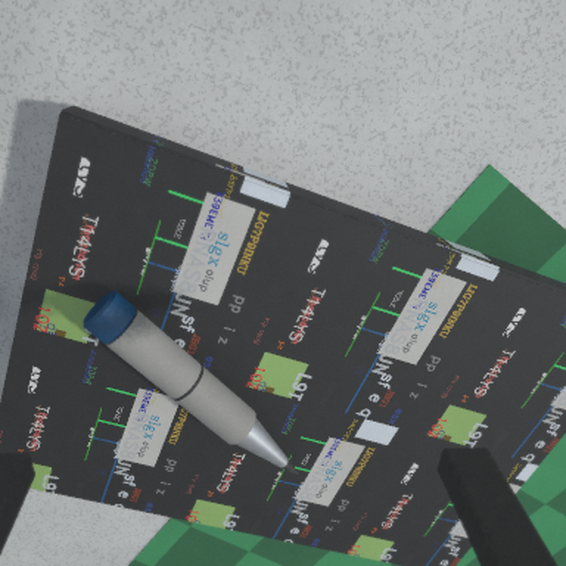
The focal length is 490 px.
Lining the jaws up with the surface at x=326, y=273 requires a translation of 0.03m right and 0.01m up.
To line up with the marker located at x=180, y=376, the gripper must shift left.
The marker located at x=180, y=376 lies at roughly 0.16m from the camera.
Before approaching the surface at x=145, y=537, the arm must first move 0.04m left and 0.13m down.
